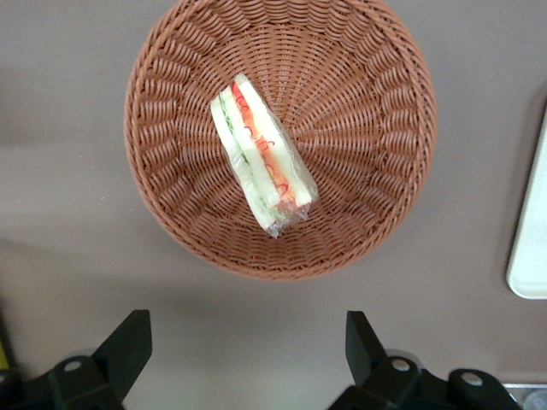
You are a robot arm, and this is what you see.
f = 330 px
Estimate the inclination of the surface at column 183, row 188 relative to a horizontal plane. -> 59 deg
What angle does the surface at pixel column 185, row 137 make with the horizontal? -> 12 deg
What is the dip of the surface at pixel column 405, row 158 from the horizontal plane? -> 64 deg
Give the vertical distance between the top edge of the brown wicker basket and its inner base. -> 45 millimetres
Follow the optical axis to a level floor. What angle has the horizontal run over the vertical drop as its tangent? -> 19 deg
